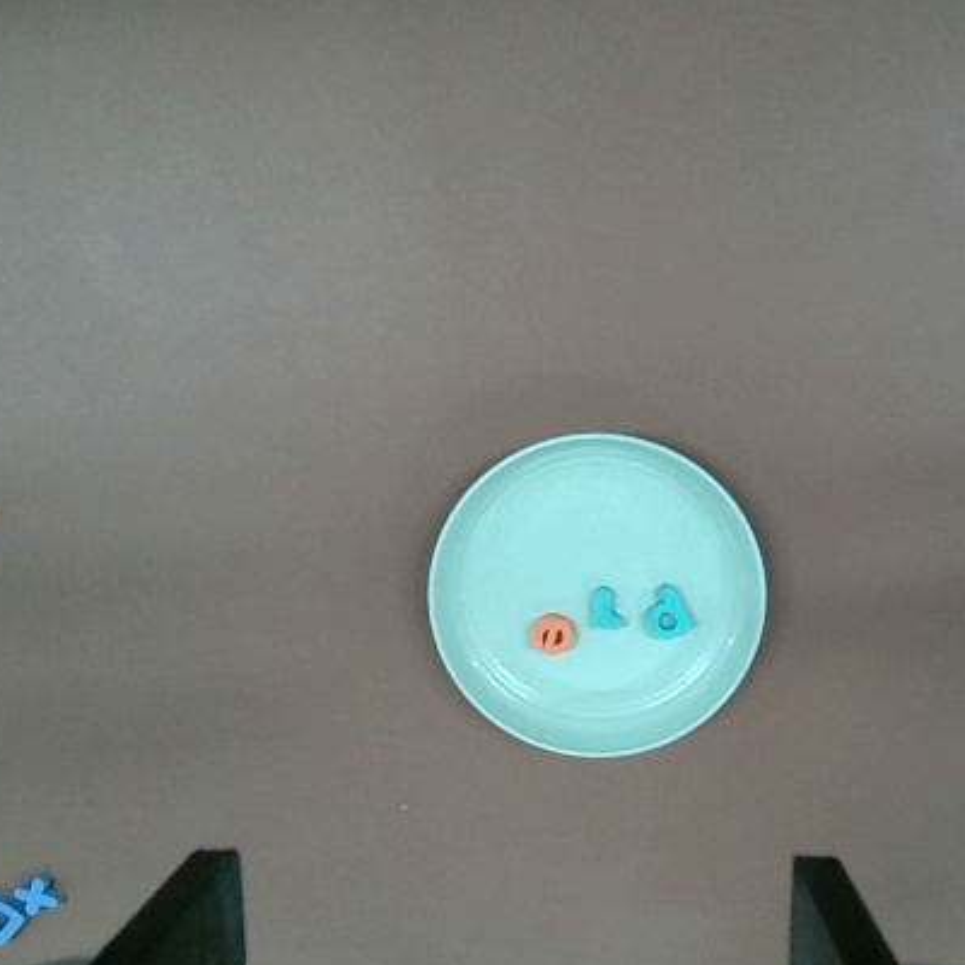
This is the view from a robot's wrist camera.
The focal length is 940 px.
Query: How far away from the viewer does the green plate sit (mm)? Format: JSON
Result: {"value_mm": 554}
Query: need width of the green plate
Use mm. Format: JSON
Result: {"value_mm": 200}
